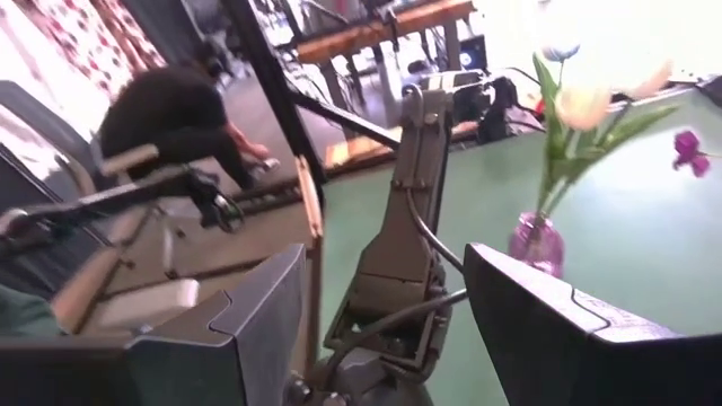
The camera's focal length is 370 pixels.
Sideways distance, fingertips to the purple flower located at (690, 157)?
0.232 m right, approximately.
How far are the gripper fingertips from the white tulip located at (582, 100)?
The gap is 0.221 m.
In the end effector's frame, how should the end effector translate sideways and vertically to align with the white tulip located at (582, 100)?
It's 0.144 m right and 0.031 m up.
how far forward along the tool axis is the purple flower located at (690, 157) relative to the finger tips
0.165 m from the fingertips.
